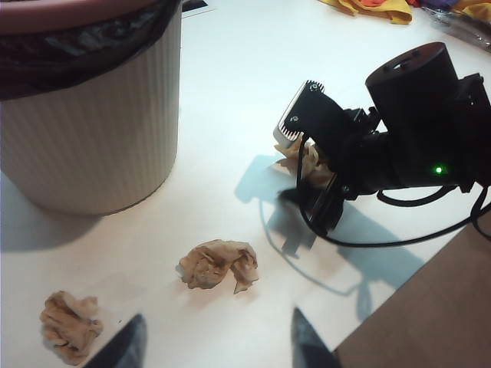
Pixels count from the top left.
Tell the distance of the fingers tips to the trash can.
The fingertips are 16.5 centimetres from the trash can.
